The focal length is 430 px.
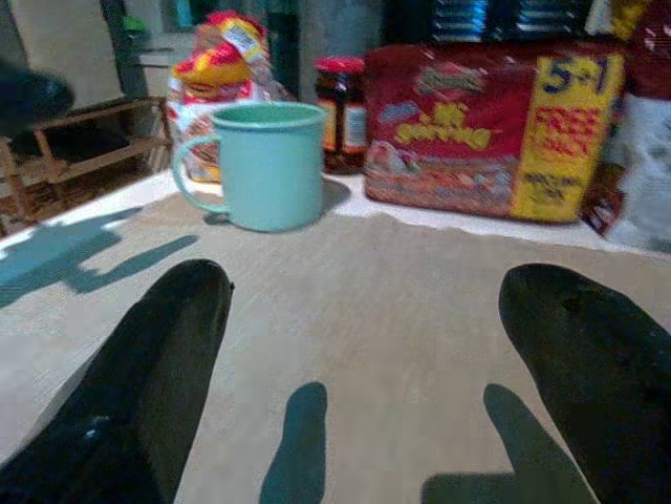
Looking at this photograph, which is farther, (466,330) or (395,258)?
(395,258)

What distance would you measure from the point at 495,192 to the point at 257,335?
0.211 meters

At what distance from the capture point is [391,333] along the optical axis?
20.9 cm

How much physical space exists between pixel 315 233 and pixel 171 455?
0.244 metres

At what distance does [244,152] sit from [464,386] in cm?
19.9

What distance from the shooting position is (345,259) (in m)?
0.275

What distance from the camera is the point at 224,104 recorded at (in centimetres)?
39.0

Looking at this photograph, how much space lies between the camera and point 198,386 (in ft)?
0.272

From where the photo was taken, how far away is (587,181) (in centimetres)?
29.9

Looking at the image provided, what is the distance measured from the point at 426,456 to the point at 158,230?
24.9cm

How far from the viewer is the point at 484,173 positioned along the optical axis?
317mm

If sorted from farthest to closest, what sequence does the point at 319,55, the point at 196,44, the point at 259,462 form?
1. the point at 319,55
2. the point at 196,44
3. the point at 259,462

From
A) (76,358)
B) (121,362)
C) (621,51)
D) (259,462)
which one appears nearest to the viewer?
(121,362)

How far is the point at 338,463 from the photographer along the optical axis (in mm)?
147

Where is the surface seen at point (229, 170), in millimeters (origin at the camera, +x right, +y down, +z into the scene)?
(-74, -54, 299)

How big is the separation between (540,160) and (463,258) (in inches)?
3.76

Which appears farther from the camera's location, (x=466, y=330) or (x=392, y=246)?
(x=392, y=246)

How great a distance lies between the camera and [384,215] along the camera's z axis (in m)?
0.333

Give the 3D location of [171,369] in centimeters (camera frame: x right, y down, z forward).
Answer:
(-2.6, 2.0, 6.9)

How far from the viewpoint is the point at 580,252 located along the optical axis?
0.278 meters

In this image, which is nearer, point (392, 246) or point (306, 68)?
point (392, 246)

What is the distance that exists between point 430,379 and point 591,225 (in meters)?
0.208

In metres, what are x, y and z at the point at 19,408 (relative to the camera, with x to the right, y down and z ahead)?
(-0.127, 0.065, 0.171)
